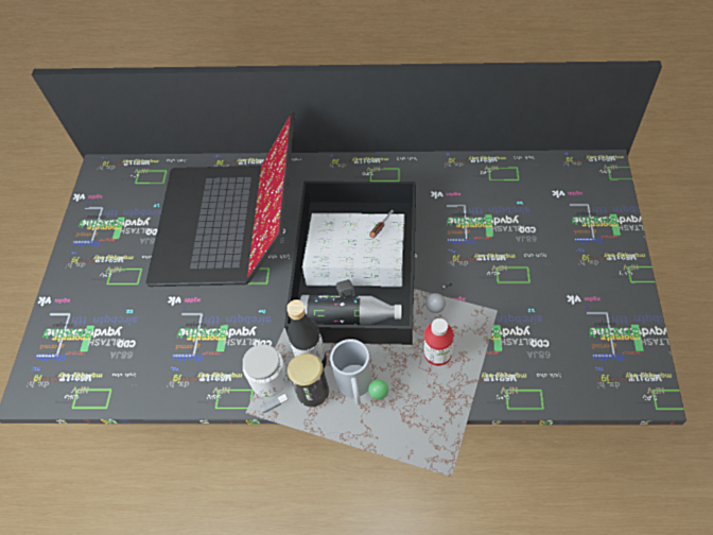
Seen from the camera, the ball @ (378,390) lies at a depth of 134 cm.
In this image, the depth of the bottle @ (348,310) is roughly 141 cm.
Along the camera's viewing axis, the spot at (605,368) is 137 cm out.
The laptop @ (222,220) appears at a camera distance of 163 cm.
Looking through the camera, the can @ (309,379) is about 127 cm away.
